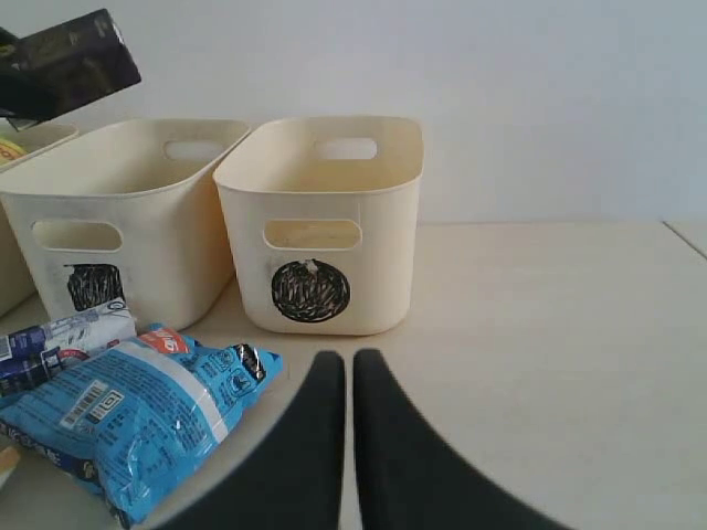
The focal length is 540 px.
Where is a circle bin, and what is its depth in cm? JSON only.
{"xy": [347, 271], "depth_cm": 44.7}
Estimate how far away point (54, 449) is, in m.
0.344
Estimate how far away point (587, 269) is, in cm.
58.2
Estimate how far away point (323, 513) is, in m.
0.061
